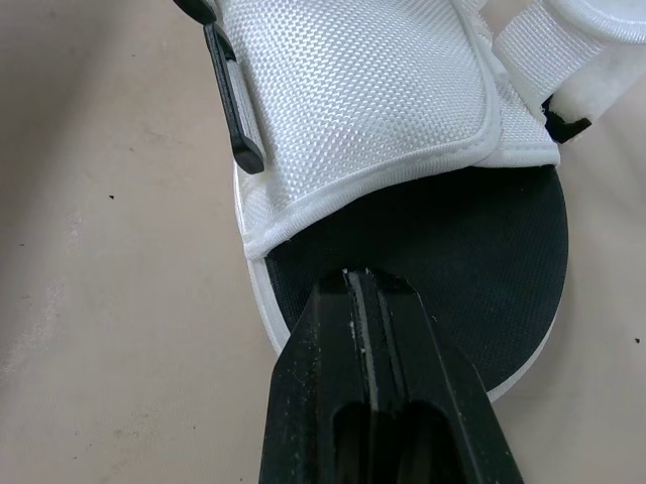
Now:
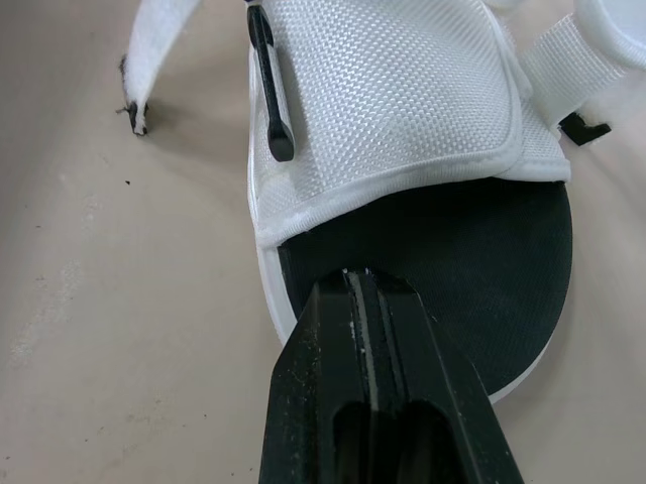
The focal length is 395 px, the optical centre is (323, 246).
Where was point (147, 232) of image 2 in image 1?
[133, 245]
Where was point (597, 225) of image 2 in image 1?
[592, 212]
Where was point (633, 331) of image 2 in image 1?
[634, 318]
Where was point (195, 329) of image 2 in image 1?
[182, 339]
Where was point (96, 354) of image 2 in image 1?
[83, 370]
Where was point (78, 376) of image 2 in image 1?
[65, 393]
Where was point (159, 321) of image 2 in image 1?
[147, 333]
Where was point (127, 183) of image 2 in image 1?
[111, 197]
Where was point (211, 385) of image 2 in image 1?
[200, 396]
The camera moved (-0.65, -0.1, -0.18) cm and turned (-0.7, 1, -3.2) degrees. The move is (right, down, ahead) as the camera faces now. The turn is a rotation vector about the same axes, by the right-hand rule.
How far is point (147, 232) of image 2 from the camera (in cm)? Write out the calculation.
Match in image 1: (133, 245)
Lens distortion: small
With the camera's turn undone = (133, 245) rotated by (0.7, -1, 3.2) degrees = (125, 229)
Shift in x = 125 - 147 = -22 px
Pixels from centre = 125 - 323 = -198 px
Depth = (focal length * move right - pixels from centre * move ahead) / shift = (395 * (-0.65) - (-198) * (-0.18)) / (-22) = (-256.75 - 35.64) / (-22) = -292.39 / (-22) = 13.3 cm
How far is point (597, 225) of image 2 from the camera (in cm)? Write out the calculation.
Match in image 1: (592, 212)
Lens distortion: small
With the camera's turn undone = (592, 212) rotated by (0.7, -1, 3.2) degrees = (584, 222)
Shift in x = 584 - 597 = -13 px
Pixels from centre = 584 - 323 = 261 px
Depth = (focal length * move right - pixels from centre * move ahead) / shift = (395 * (-0.65) - 261 * (-0.18)) / (-13) = (-256.75 - (-46.98)) / (-13) = -209.77 / (-13) = 16.1 cm
